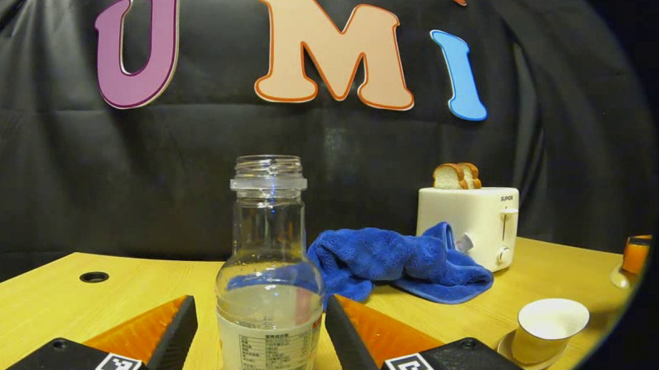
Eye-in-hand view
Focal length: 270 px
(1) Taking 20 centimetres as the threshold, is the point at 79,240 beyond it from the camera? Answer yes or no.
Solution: Yes.
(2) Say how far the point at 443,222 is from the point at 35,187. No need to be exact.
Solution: 81 centimetres.
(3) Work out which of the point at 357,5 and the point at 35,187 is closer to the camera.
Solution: The point at 35,187.
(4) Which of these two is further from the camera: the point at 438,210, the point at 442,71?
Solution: The point at 442,71.
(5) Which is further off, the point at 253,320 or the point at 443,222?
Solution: The point at 443,222.
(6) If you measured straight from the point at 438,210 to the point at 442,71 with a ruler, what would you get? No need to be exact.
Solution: 39 centimetres.
